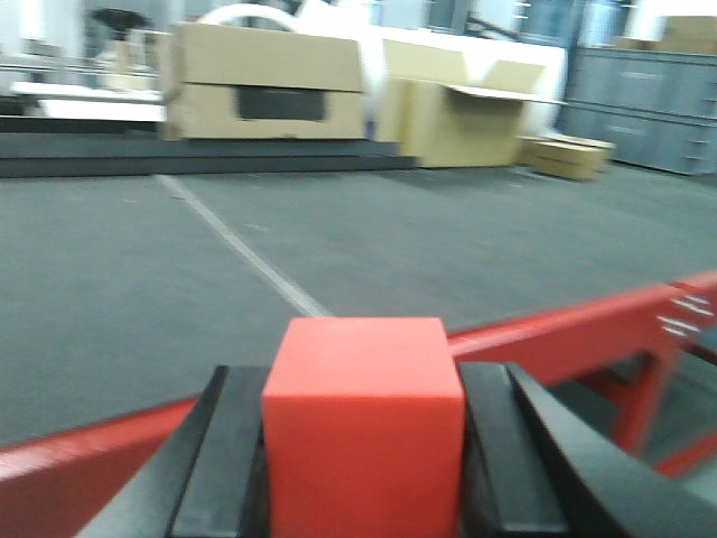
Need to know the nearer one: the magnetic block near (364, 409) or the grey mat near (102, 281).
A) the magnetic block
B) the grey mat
A) the magnetic block
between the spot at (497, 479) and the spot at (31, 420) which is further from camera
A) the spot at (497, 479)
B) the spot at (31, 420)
B) the spot at (31, 420)
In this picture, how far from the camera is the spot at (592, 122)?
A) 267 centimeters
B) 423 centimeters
A) 267 centimeters
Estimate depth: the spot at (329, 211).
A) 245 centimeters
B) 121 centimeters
B) 121 centimeters
